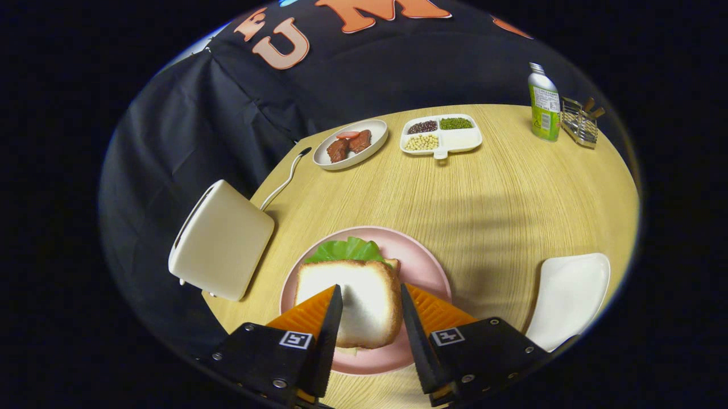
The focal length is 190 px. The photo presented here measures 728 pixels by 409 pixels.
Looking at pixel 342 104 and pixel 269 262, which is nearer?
pixel 269 262

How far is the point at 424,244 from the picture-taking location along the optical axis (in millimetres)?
221

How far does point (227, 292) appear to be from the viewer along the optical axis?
0.779ft

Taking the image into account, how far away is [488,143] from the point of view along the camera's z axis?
27.3 centimetres

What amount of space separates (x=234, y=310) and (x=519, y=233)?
0.523 metres

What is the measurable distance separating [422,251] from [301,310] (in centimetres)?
12.9

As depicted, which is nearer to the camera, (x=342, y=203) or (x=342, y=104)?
(x=342, y=203)

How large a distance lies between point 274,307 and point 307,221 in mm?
193

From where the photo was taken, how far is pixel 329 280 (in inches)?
5.93

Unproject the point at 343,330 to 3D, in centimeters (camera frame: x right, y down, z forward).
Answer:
(-2.1, 10.9, 12.0)

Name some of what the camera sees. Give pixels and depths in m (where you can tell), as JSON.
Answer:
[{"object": "divided white dish", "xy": [463, 139], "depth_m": 0.290}, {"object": "leafy greens", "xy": [345, 250], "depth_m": 0.234}, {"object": "cream toaster", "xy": [222, 241], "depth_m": 0.244}, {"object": "pink plate", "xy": [424, 267], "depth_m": 0.181}, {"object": "oval dish", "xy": [378, 139]}, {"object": "green bottle", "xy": [544, 105]}]

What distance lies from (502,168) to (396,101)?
51.8 centimetres

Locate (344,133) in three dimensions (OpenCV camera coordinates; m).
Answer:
(-0.069, -0.248, 0.467)

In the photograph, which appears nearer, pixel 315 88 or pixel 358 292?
pixel 358 292

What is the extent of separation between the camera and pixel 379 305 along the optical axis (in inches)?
4.91

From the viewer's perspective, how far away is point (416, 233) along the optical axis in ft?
0.777

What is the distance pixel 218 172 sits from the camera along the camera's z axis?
708mm

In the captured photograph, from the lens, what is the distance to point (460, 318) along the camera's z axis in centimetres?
8.0
